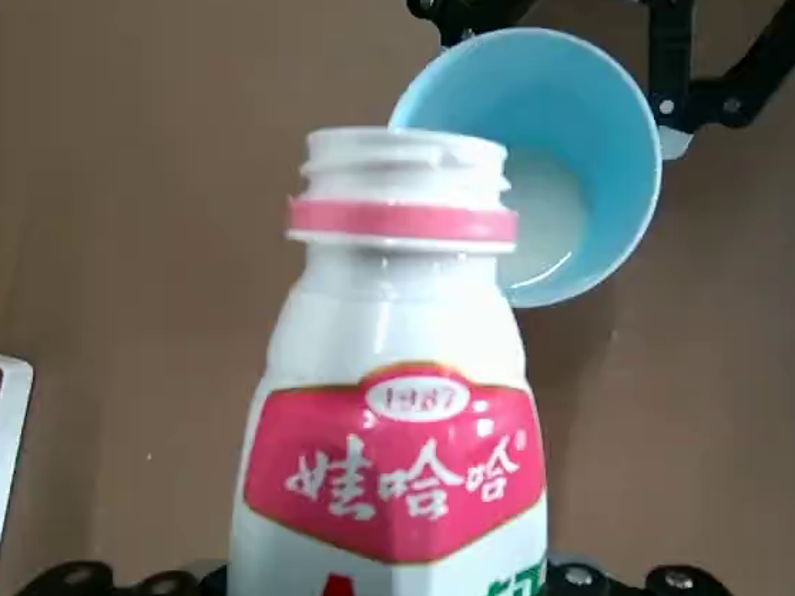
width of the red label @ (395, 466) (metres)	0.027
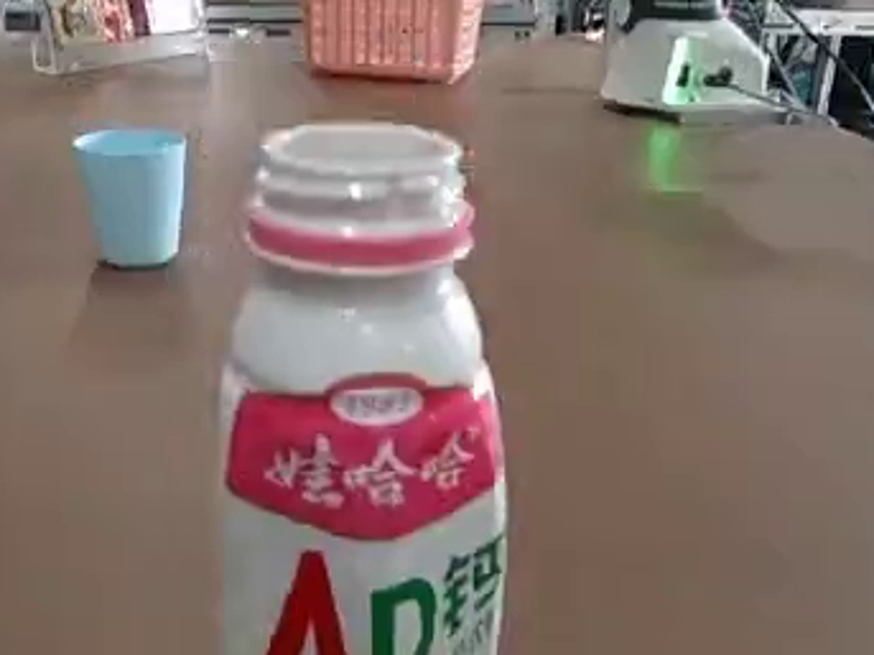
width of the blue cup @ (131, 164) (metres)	0.061
